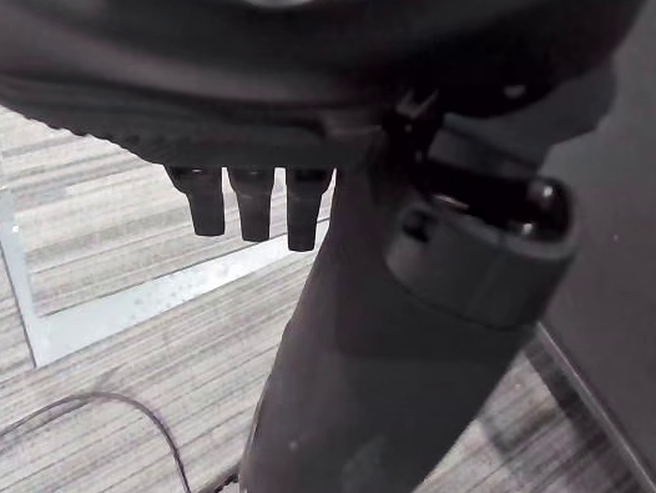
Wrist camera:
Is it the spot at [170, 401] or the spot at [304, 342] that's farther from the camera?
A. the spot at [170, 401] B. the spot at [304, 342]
A.
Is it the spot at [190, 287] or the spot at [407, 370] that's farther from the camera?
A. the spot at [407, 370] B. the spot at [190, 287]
B.
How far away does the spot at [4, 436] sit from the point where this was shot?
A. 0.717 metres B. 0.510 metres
B.
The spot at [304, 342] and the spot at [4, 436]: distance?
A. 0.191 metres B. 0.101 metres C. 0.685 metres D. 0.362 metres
C.
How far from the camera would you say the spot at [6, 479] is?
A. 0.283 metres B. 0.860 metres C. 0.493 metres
C.
